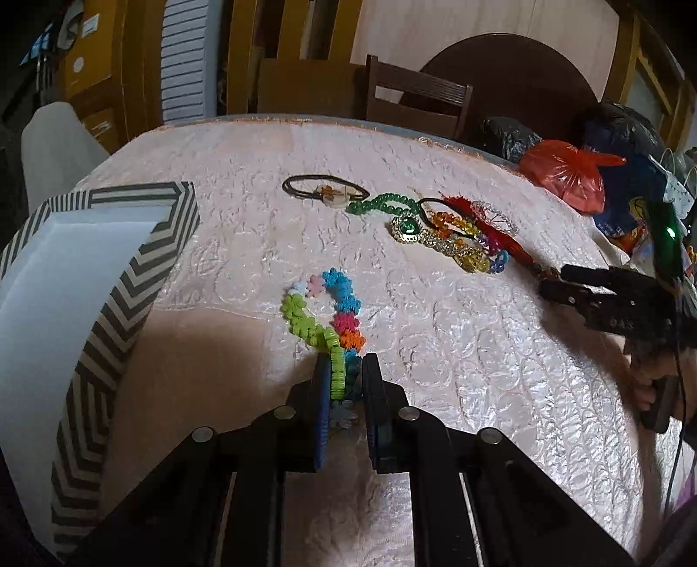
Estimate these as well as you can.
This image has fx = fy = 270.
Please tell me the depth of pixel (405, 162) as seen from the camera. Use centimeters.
Approx. 33.0 centimeters.
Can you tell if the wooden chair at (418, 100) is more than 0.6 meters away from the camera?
Yes.
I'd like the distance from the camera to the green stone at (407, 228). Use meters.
Approx. 0.206 meters.
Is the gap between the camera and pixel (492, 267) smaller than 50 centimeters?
Yes.
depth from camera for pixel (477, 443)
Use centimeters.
Approx. 6.3 centimeters.
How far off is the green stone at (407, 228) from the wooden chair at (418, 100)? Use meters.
Approx. 0.919 meters.
